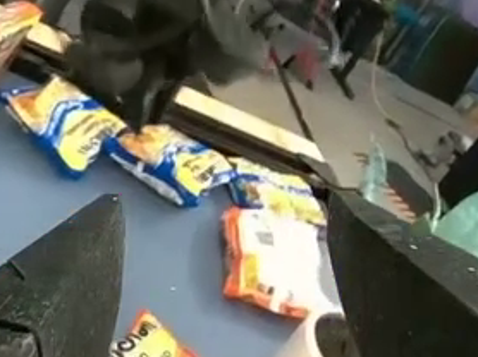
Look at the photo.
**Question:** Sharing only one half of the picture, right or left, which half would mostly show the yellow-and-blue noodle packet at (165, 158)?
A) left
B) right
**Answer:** A

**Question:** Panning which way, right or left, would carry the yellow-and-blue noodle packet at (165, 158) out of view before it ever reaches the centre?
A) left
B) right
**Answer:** B

